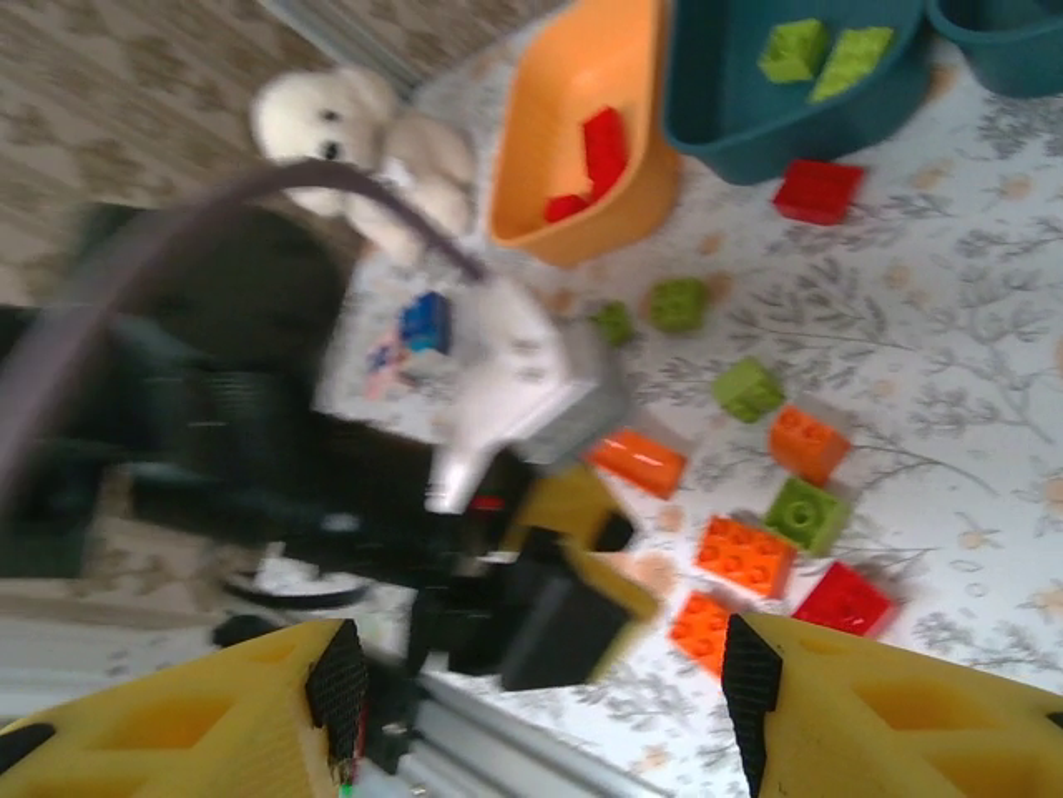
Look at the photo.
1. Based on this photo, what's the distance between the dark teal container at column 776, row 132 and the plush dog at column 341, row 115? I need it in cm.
Roughly 41.8 cm in a straight line.
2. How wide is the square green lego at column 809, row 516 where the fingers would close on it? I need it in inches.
About 1.4 in across.
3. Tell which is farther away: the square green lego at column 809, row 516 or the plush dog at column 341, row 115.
The plush dog lies farther out.
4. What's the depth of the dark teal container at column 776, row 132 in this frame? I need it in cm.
Roughly 38.5 cm from the viewpoint.
